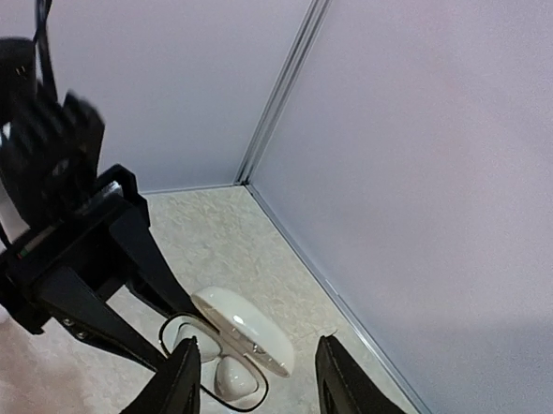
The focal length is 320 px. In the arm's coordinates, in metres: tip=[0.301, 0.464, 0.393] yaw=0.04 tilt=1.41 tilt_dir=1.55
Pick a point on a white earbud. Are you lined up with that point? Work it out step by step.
White earbud: pixel (235, 381)
Spot straight below the gripper: (234, 379)
Gap right in the image ≈ 0.001 m
Gap up in the image ≈ -0.001 m
Image right, in the arm's axes = (cos(yaw), sin(yaw)) = (cos(0.04), sin(0.04)) = (0.999, 0.040)
Image up, in the arm's axes = (-sin(yaw), cos(yaw)) = (-0.040, 0.999)
Move = gap right × image right + gap up × image up = 0.001 × (0.999, 0.040) + (-0.001) × (-0.040, 0.999) = (0.001, -0.001) m
New position = tip + move = (0.301, 0.464) + (0.001, -0.001) = (0.302, 0.463) m
Length of the move = √(0.001² + (-0.001)²) = 0.001 m
Lined up (within 0.02 m)? 0.001 < 0.02, so yes
